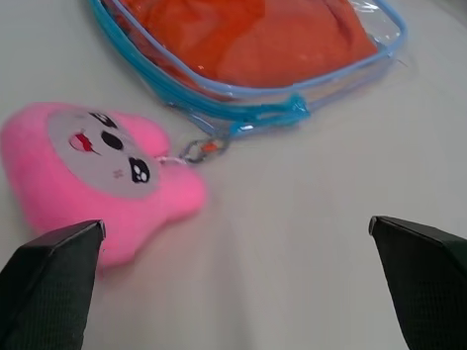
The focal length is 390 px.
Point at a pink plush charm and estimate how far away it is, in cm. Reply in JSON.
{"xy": [78, 164], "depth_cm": 16.8}
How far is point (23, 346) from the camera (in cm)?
6.0
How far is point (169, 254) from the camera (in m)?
0.220
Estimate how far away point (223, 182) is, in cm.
24.8
